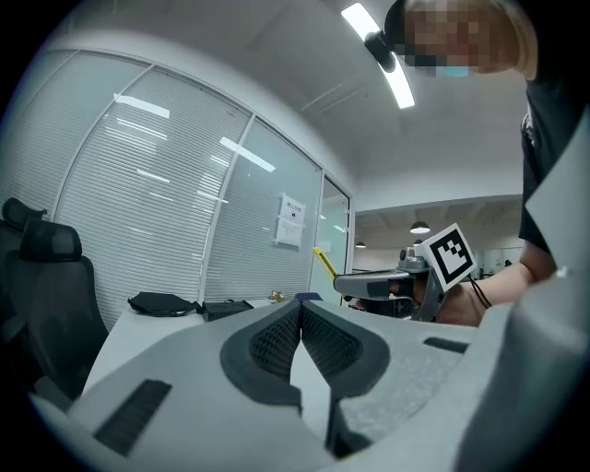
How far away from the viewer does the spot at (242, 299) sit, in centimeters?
95.3cm.
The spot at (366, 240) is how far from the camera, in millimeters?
5927mm.
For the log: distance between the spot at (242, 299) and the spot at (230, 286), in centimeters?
14.3cm.
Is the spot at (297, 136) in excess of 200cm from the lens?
No.
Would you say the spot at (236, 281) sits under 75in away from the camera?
Yes.
